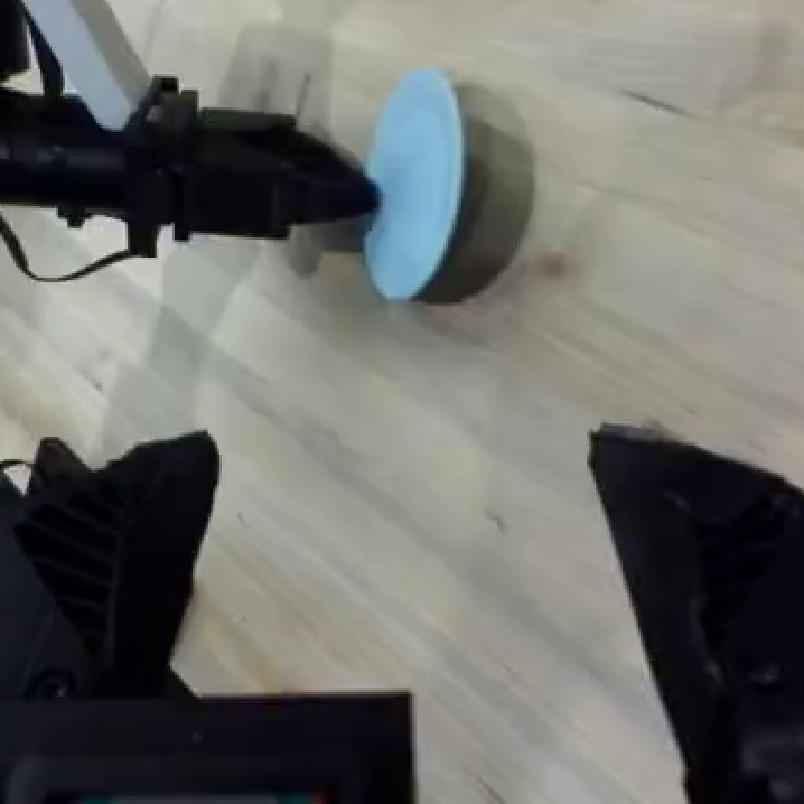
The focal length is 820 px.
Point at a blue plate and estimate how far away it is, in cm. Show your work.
Pixel: (417, 153)
Endpoints: (415, 72), (415, 294)
Apparent size = 294 − 72 = 222 px
True size ≈ 11.3 cm
Depth = focal length × true size / apparent size = 820 × 11.3 / 222 = 41.7 cm
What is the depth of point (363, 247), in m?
0.464
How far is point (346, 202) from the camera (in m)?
0.431
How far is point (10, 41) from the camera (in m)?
0.382
